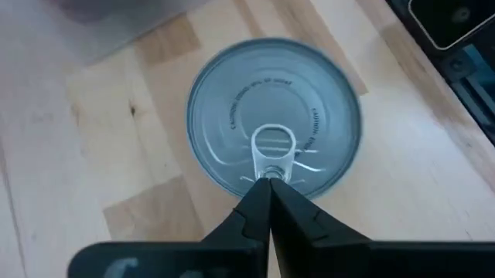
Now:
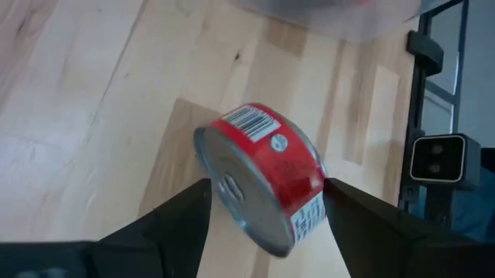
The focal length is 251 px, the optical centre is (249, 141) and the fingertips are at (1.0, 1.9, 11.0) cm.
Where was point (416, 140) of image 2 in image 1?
[409, 4]
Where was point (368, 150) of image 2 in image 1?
[362, 67]
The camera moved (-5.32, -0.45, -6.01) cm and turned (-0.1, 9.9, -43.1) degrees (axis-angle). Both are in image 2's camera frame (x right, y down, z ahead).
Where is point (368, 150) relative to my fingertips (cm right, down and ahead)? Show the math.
In image 1: (362, 67)
Lens distortion: small
With the camera's turn undone = (362, 67) rotated by (0.1, -9.9, 43.1) degrees = (335, 147)
Disparity in x = 335 - 368 = -33 px
Pixels from centre = 335 - 249 = 86 px
Depth = (focal length × move right - pixels from centre × move ahead) / disparity = (251 × (-5.32) - 86 × (-6.01)) / (-33) = (-1335.32 - (-516.86)) / (-33) = -818.46 / (-33) = 24.8 cm
Right of the camera = (x - centre x) × depth / focal length = (368 - 249) × 24.8 / 251 = 11.8 cm
Down from the camera = (y - centre y) × depth / focal length = (150 - 141) × 24.8 / 251 = 0.9 cm
Offset = (right, down, depth) - fingertips = (11.8, 0.9, 24.8) - (1.0, 1.9, 11.0) = (10.8, -1.0, 13.8) cm
Between the fingers? no
